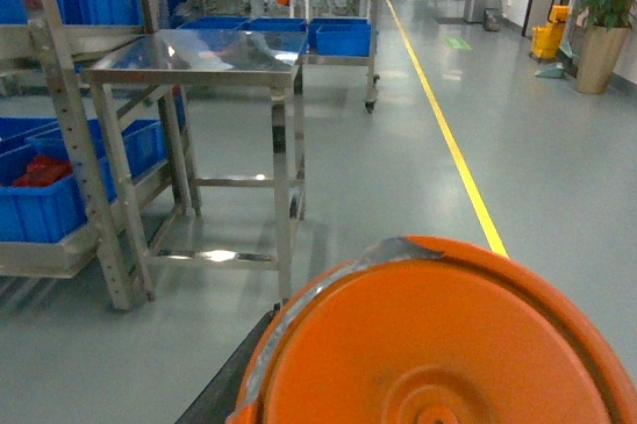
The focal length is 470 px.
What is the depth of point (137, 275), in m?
1.61
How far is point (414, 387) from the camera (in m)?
0.08
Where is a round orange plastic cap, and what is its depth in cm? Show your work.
Location: (437, 379)
Edge pixels: (249, 361), (620, 361)
Size in pixels = 620 − 249 = 371 px
True size ≈ 5.7 cm
Depth = focal length × true size / size in pixels = 470 × 5.7 / 371 = 7.2 cm
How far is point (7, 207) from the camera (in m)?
1.23
